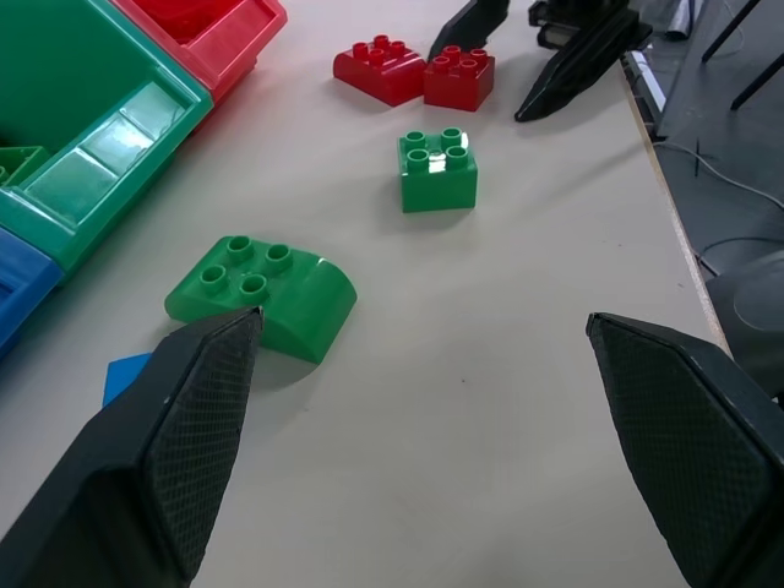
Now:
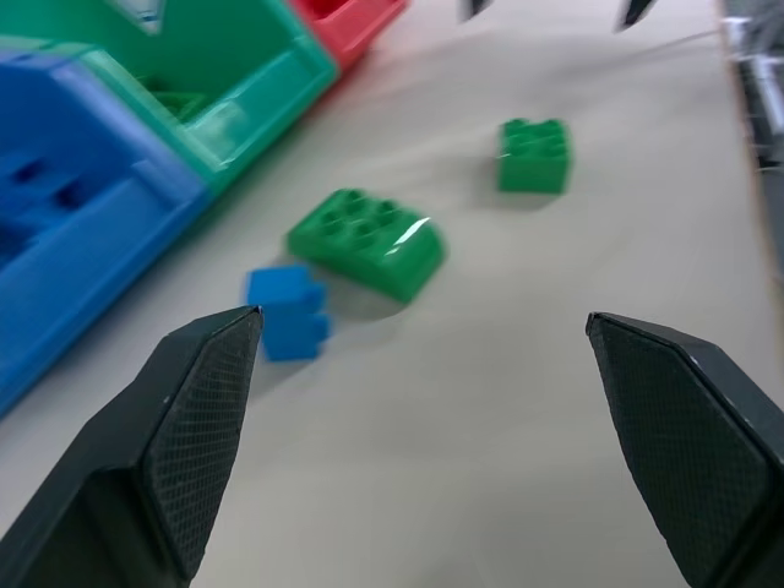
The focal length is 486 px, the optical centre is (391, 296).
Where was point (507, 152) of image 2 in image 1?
[406, 170]
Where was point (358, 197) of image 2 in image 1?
[243, 246]
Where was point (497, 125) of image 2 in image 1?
[393, 141]
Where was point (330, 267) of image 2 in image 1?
hidden
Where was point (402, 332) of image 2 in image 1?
[315, 398]
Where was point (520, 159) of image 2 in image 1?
[424, 175]
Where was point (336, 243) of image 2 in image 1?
[224, 304]
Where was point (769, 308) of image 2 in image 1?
[698, 309]
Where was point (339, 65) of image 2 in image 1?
[212, 94]
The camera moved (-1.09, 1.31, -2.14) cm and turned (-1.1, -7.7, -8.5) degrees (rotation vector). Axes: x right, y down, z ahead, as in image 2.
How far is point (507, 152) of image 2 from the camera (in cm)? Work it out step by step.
Match in image 1: (406, 170)
Lens distortion: small
Corrected for the turn = (406, 170) rotated by (1.1, 7.7, 8.5) degrees = (492, 167)
Shift in x = 492 - 507 = -15 px
Pixels from centre = 492 - 391 = 101 px
Depth = (focal length · move right - pixels from centre · move ahead) / shift = (486 · (-1.09) - 101 · (-2.14)) / (-15) = (-529.74 - (-216.14)) / (-15) = -313.6 / (-15) = 20.9 cm
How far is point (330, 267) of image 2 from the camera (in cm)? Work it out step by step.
Match in image 1: hidden, so can't triangulate
Depth ≈ 19.3 cm
